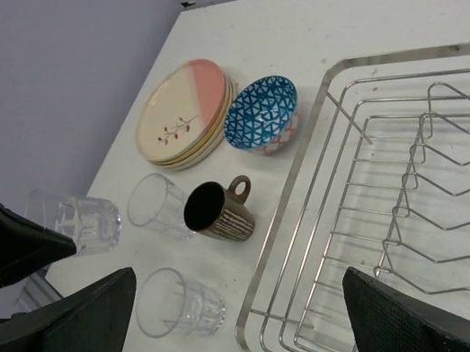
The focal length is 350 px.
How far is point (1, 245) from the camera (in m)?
0.314
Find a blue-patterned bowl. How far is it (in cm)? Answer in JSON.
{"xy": [261, 112], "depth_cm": 52.9}
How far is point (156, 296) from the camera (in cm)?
45.9
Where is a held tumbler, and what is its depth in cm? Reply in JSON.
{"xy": [79, 221], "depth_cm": 39.6}
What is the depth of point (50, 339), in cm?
8.3
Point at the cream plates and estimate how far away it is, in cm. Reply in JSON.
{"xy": [183, 112], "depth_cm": 60.6}
